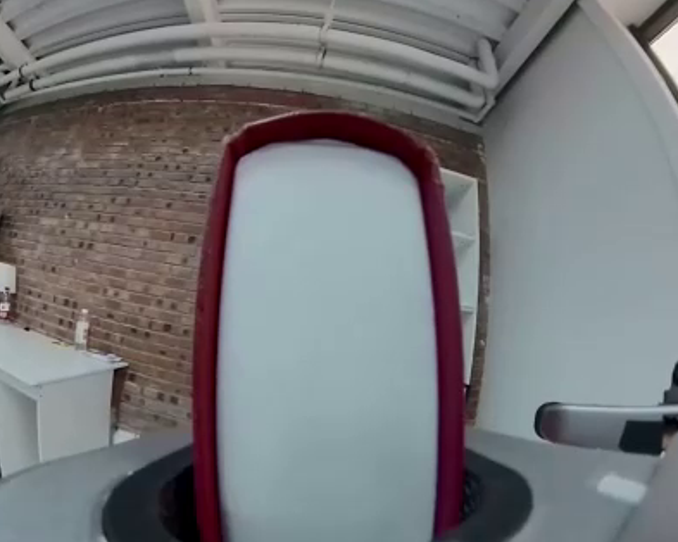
(1) For this image, determine the depth of the spot at (552, 164).
Solution: 1178 millimetres.
(2) Which has more distance from the camera: the spot at (428, 344) or the spot at (366, 88)?
Solution: The spot at (366, 88).
(3) Relative to the spot at (271, 214), how far back does the spot at (119, 156) sit?
Solution: 1198 millimetres.
(4) What is the Euclidean distance between the spot at (542, 280) and the spot at (119, 156)?
Solution: 2551 millimetres.
(5) Depth estimate for the spot at (542, 280), please.
Solution: 1191 millimetres.
(6) So how far is the spot at (271, 214) from the spot at (321, 268)?
Solution: 19 millimetres.
(7) Give me the depth of the spot at (321, 268).
Solution: 60 millimetres.
(8) How far do you reckon the spot at (428, 344) is from the spot at (366, 88)?
Solution: 1810 millimetres.
